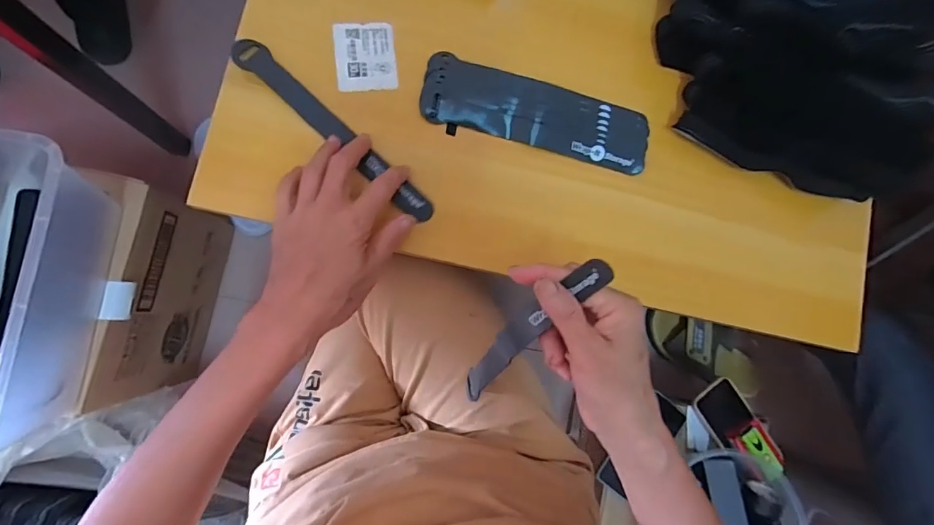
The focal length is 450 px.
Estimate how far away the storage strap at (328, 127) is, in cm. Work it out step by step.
Edges: (234, 41), (431, 217)
Real span: about 21.1 cm
Span in the image = sqrt((431 - 234)^2 + (217 - 41)^2) = 264 px
Distance from the camera = focal length * real span / span in the image = 450 * 21.1 / 264 = 36.0 cm
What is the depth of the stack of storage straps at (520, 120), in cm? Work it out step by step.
Edges: (422, 84), (645, 153)
Real span: about 20.3 cm
Span in the image = sqrt((645 - 422)^2 + (153 - 84)^2) = 233 px
Distance from the camera = focal length * real span / span in the image = 450 * 20.3 / 233 = 39.2 cm
